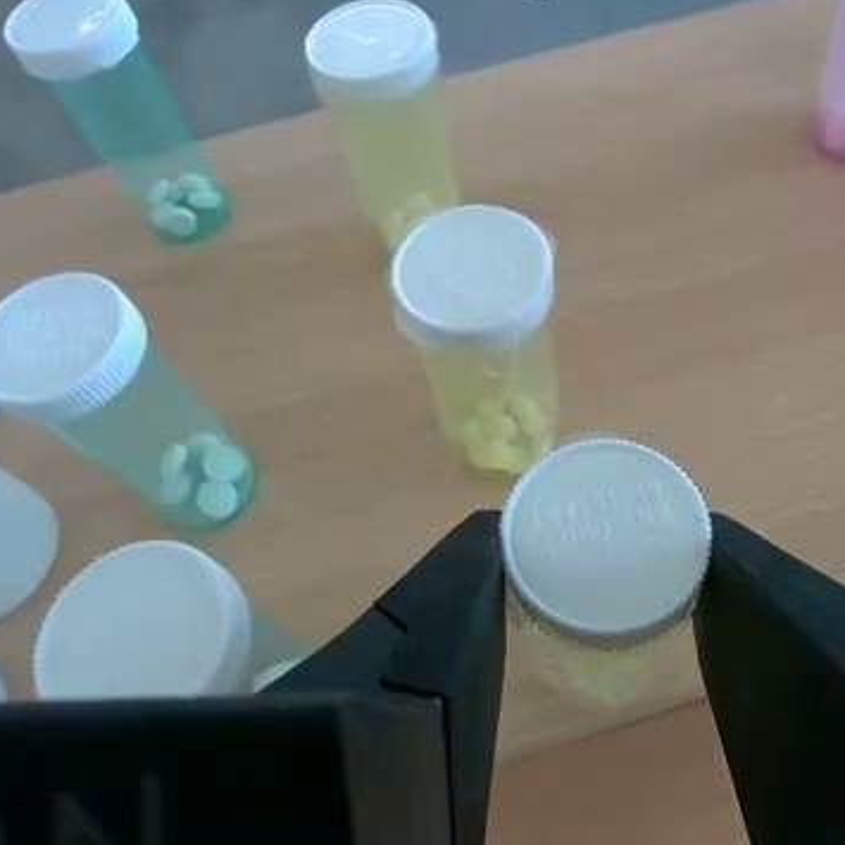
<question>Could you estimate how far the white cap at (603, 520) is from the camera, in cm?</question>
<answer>9.7 centimeters.</answer>
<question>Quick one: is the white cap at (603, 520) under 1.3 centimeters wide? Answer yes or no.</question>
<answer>No.</answer>
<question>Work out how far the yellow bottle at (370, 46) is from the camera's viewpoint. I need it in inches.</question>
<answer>6.2 inches.</answer>
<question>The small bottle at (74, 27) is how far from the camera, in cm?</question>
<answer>17.1 centimeters.</answer>
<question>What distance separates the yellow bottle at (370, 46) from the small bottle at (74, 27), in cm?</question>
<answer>7.1 centimeters.</answer>
